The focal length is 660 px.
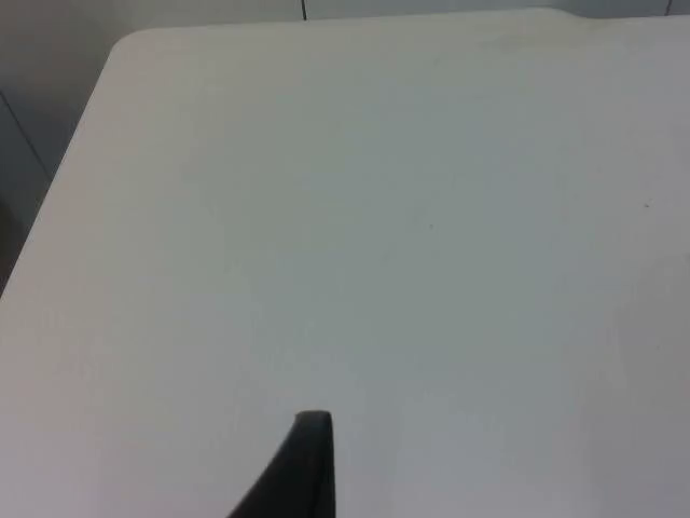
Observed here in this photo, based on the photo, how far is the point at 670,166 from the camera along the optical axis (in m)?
0.572

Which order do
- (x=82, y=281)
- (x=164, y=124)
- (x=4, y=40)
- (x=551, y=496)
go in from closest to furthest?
(x=551, y=496)
(x=82, y=281)
(x=164, y=124)
(x=4, y=40)

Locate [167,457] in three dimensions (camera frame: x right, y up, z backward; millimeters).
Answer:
(-117, -120, -430)

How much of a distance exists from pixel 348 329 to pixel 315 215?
12.5 centimetres

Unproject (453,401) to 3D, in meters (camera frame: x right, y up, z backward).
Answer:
(0.069, -0.087, -0.441)

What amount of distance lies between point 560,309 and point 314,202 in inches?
8.79

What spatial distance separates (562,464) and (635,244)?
0.657 feet

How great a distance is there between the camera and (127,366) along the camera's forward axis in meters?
0.478

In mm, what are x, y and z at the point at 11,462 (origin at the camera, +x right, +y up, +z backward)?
(-220, -125, -435)

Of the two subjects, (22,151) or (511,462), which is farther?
(22,151)

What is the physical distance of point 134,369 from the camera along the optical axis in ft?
1.559

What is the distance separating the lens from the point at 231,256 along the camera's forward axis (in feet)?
1.772

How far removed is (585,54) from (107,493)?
1.975 feet

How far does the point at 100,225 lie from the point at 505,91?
403 mm

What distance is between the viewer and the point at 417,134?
626mm

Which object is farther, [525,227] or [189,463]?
[525,227]

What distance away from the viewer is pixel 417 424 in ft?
1.415

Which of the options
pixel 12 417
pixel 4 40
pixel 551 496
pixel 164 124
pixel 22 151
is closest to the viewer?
pixel 551 496

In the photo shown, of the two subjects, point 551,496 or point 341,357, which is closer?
point 551,496

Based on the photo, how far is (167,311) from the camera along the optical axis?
19.99 inches

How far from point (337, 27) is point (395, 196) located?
290mm

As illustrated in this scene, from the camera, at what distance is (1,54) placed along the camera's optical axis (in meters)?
0.827

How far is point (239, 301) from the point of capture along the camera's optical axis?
50.9cm
